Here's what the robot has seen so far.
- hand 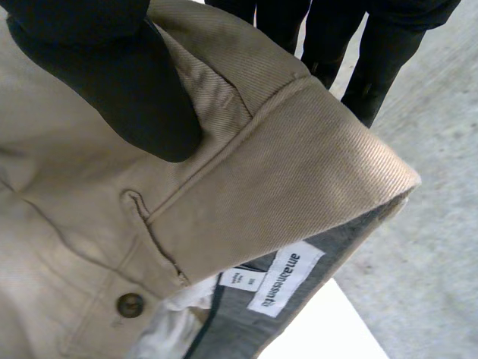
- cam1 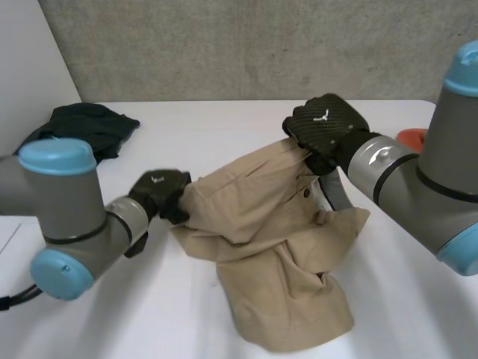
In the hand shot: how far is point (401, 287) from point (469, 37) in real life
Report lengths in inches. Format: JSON {"estimate_in": 18.6}
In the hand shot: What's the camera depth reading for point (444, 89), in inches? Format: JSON {"estimate_in": 21.5}
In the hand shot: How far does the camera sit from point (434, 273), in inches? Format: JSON {"estimate_in": 21.2}
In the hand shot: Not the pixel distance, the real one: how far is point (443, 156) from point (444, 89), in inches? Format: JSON {"estimate_in": 4.9}
